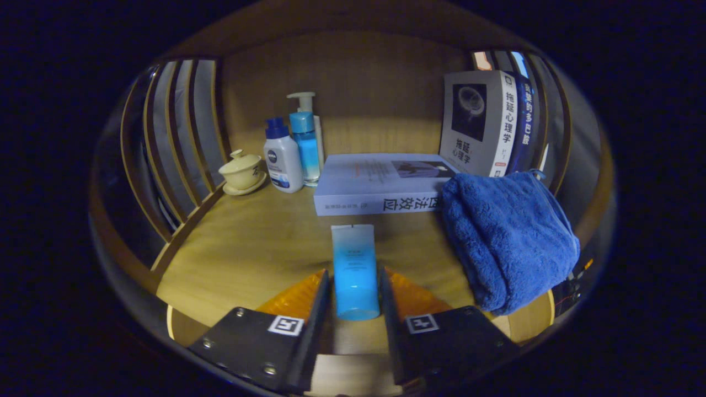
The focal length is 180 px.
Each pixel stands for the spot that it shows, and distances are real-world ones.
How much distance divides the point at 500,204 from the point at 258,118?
0.400 meters

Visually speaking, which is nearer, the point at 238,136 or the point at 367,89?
the point at 367,89

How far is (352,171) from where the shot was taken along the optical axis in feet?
0.880

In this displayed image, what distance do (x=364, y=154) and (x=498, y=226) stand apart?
278 mm

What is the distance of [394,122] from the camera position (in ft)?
0.984

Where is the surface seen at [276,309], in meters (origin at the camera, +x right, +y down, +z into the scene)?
(-0.046, 0.068, 0.078)

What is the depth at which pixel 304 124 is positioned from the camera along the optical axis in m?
0.228

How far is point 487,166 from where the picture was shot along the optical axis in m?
0.199

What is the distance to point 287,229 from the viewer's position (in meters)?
0.208

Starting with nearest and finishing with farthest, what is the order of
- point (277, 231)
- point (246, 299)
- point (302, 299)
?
1. point (302, 299)
2. point (246, 299)
3. point (277, 231)

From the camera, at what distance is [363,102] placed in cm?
27.3

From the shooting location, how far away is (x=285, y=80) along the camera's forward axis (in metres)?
0.225

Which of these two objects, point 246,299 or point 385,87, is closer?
point 246,299

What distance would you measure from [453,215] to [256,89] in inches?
15.46

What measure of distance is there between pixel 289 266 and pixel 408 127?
328 mm

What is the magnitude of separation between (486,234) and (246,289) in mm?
225

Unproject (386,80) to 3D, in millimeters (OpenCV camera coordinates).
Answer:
(51, -256, 243)

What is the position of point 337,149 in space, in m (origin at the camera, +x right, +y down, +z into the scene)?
(-0.039, -0.123, 0.330)

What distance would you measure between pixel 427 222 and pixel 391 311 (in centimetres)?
14.9

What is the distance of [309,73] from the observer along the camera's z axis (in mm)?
224

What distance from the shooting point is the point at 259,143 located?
302mm

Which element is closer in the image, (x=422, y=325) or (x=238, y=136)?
(x=422, y=325)

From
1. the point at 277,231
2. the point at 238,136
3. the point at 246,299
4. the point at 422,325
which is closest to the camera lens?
the point at 422,325
